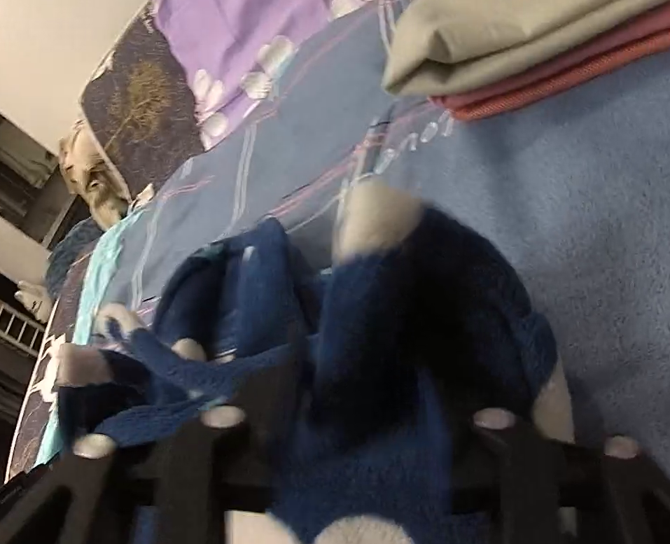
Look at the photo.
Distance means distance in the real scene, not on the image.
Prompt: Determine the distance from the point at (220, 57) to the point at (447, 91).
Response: 100.9 centimeters.

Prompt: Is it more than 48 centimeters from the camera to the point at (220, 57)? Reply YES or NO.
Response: YES.

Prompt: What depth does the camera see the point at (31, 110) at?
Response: 154.7 centimeters.

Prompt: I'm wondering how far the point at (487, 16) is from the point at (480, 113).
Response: 5.6 centimeters.

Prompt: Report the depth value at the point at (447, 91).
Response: 19.4 centimeters.

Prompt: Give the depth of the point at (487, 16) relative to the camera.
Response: 17.3 centimeters.

